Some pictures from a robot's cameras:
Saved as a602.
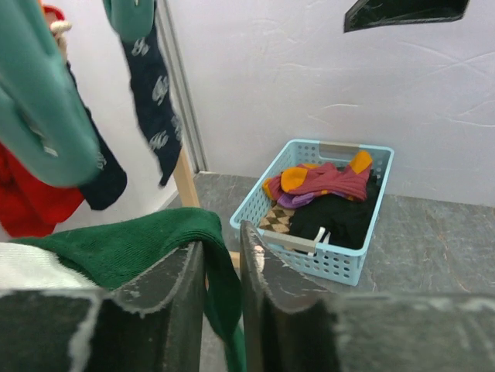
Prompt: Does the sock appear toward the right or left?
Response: Left.

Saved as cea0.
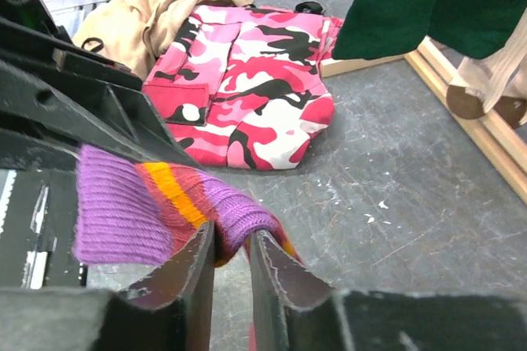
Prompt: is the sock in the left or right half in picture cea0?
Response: Left.

